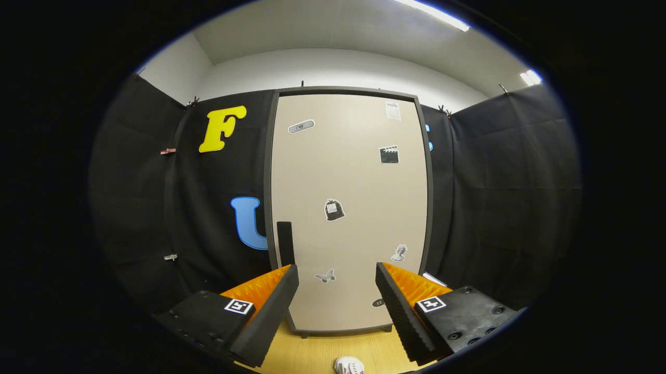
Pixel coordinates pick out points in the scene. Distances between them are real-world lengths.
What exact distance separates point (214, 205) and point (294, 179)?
66.9cm

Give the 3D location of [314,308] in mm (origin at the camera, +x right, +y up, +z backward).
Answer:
(-62, -352, -351)

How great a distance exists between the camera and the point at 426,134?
1.182 feet

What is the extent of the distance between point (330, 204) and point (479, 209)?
94.5cm

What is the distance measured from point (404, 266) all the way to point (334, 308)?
22.3 cm

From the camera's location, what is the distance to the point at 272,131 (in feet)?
1.13

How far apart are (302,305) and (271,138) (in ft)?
1.59

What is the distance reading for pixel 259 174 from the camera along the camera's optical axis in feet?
2.51

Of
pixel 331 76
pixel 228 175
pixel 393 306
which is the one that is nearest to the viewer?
pixel 393 306

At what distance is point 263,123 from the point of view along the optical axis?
30.04 inches

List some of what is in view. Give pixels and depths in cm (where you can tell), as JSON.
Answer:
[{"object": "dark handle", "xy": [285, 243], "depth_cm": 34.5}, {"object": "wooden floor", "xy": [312, 354]}, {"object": "closed shoe cabinet door", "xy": [349, 208], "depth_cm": 35.2}]

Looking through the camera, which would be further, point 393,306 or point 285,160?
point 285,160

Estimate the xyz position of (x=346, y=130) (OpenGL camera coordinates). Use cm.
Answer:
(2.0, 16.1, -35.1)

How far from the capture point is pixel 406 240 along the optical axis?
36.0 centimetres

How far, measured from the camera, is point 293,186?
0.35m

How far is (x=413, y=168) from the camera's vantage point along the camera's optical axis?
35.8 cm

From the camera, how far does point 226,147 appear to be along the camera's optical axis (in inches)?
28.73

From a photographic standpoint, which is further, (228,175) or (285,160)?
(228,175)
